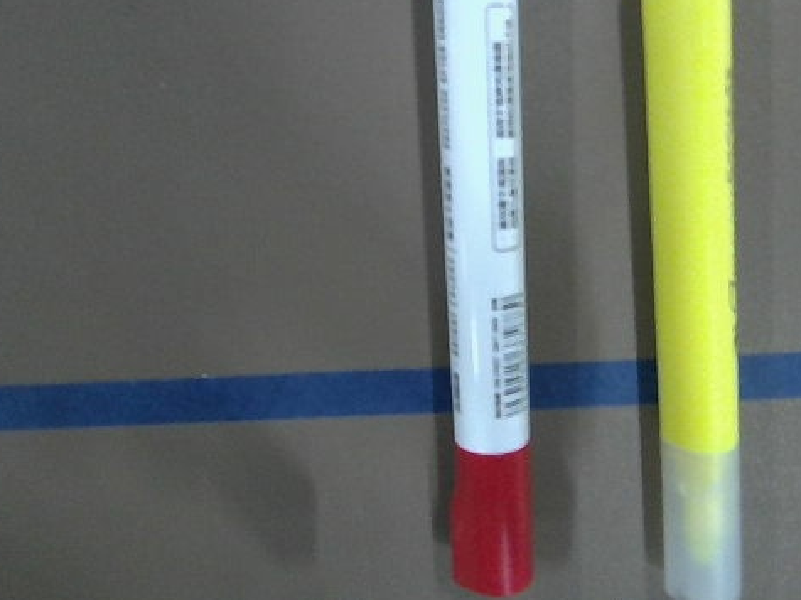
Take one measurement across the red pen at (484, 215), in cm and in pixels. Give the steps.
Actual span ≈ 1.5 cm
Edge pixels: (444, 217), (523, 214)
Span in pixels = √((523 − 444)² + (217 − 214)²) = 79 px
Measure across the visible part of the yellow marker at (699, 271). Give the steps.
Actual span ≈ 1.5 cm
Edge pixels: (653, 273), (736, 271)
Span in pixels = √((736 − 653)² + (273 − 271)²) = 83 px
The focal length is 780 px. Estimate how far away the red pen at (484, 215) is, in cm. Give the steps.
Distance from the camera = focal length × actual span ÷ span in pixels = 780 × 1.5 ÷ 79 = 14.8 cm
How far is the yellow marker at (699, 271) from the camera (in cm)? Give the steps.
Distance from the camera = focal length × actual span ÷ span in pixels = 780 × 1.5 ÷ 83 = 14.1 cm
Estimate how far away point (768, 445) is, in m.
0.165
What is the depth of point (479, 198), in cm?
14.2
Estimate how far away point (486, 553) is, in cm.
15.6
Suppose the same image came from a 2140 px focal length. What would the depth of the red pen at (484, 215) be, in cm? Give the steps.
Distance from the camera = focal length × actual span ÷ span in pixels = 2140 × 1.5 ÷ 79 = 40.6 cm
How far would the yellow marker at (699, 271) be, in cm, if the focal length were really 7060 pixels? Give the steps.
Distance from the camera = focal length × actual span ÷ span in pixels = 7060 × 1.5 ÷ 83 = 127.6 cm
